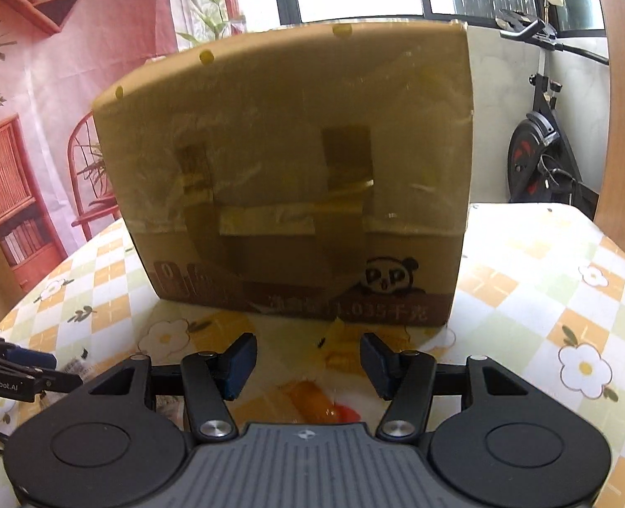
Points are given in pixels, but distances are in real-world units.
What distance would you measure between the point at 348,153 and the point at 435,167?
49 millimetres

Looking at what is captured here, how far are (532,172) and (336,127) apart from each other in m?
1.244

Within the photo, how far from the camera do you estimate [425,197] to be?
0.170 meters

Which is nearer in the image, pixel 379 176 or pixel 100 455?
pixel 100 455

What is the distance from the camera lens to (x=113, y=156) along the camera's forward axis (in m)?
0.213

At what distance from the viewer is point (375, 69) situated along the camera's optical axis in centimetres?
13.7

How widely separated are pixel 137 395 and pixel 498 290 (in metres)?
0.279

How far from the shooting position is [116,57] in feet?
2.392

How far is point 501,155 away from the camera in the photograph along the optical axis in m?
1.327

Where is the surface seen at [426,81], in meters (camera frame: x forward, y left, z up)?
(0.134, -0.059, 0.089)

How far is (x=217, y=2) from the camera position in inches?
36.81

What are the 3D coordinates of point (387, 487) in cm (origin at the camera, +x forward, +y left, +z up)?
(3.9, -1.3, -3.8)

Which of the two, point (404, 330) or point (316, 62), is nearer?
point (316, 62)

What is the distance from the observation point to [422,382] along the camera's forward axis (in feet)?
0.241

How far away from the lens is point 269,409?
18.2 cm

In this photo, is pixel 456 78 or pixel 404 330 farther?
pixel 404 330

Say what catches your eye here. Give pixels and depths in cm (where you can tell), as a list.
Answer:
- orange packet (313, 398): 18.5 cm
- exercise bike (546, 153)
- yellow packet (342, 344): 21.3 cm

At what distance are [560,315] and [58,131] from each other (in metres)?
1.177
